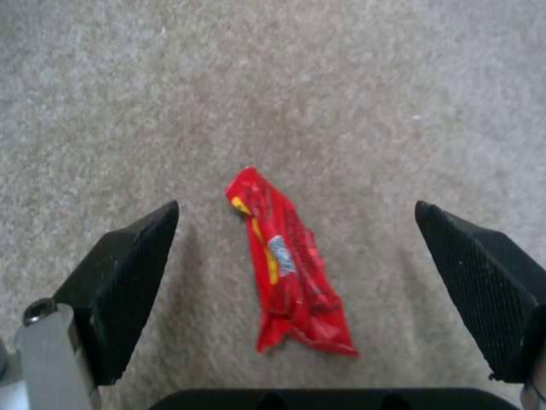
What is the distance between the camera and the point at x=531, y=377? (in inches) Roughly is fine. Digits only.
3

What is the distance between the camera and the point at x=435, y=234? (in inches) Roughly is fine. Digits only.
4

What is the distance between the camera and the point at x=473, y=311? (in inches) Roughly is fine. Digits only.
4

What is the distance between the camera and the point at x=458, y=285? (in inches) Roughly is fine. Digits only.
4

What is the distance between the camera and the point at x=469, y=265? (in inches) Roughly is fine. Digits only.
4

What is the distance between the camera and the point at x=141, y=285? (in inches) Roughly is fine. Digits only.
3

